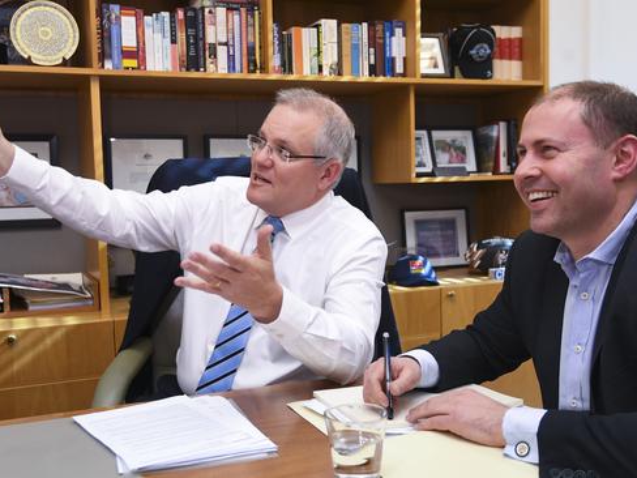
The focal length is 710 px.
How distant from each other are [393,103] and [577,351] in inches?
75.7

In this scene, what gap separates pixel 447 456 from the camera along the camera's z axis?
3.36 ft

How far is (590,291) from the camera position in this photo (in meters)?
1.28

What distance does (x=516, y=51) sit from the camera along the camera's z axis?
315 centimetres

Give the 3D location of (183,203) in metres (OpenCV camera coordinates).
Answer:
(-0.36, -0.10, 1.89)

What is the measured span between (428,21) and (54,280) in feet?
6.53

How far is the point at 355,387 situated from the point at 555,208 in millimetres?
504

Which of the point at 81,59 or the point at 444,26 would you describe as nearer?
the point at 81,59

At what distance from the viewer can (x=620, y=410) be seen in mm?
1144

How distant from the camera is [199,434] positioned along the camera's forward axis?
1111 millimetres

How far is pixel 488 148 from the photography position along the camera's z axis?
3.21 metres

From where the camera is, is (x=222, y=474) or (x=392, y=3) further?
(x=392, y=3)

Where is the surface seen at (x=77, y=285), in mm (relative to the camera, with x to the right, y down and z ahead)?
(-869, 167, 2585)

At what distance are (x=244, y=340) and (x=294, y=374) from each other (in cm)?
14

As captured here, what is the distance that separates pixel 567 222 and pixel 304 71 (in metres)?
1.67

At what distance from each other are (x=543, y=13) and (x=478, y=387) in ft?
7.21

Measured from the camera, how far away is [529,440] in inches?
40.0

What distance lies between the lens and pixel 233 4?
2.64 m

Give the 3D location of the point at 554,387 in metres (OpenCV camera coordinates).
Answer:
(0.44, 0.27, 1.31)

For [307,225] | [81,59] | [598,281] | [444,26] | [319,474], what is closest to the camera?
[319,474]

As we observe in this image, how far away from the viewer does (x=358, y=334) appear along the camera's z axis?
1.46 meters

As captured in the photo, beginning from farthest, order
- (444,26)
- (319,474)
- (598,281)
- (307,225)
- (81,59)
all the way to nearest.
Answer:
(444,26)
(81,59)
(307,225)
(598,281)
(319,474)

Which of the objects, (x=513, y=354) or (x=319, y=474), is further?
(x=513, y=354)
